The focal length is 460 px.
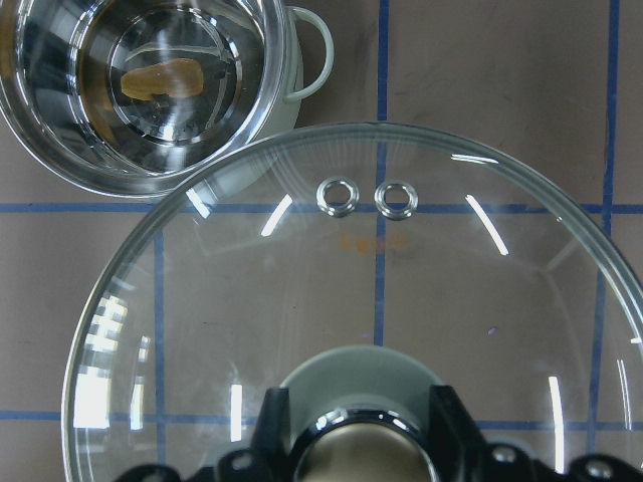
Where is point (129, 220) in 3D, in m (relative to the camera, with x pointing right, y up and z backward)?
(-0.215, 0.019, -0.502)

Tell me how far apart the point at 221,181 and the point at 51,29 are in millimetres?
297

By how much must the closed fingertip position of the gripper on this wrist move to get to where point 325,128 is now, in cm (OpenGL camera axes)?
(-1.2, 11.0, -5.2)

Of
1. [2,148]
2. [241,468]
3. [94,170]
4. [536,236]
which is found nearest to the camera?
[241,468]

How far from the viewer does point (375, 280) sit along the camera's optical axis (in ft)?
1.575

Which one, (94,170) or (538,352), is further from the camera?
(538,352)

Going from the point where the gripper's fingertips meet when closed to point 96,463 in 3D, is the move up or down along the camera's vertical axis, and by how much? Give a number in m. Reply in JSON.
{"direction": "down", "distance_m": 0.037}

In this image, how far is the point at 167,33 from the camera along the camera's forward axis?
1.468ft

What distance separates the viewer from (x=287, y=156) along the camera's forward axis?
0.228 m

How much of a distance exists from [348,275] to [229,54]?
0.805 feet

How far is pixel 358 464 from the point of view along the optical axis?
0.124m

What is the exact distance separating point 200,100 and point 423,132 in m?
0.300

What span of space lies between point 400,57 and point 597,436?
0.445 m

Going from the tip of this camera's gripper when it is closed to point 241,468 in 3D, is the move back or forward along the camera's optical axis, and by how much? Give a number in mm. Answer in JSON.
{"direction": "back", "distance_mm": 53}

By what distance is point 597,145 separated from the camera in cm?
47.7

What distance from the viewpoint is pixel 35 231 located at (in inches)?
19.97

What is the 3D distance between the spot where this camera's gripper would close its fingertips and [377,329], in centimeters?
32.8

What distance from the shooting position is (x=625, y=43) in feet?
1.534

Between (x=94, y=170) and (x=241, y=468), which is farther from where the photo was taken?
(x=94, y=170)

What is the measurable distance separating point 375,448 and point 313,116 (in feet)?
1.325

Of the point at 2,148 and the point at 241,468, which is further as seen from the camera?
the point at 2,148

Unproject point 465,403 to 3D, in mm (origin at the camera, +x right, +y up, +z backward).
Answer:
(143, -171, -480)

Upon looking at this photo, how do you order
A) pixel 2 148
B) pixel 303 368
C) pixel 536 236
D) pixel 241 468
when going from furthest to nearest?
pixel 2 148, pixel 536 236, pixel 303 368, pixel 241 468

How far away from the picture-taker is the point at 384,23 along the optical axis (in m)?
0.475

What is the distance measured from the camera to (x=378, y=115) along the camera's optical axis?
484 mm

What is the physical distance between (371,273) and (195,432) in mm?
227

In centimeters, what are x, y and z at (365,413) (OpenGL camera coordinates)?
(1.1, -5.1, -13.4)
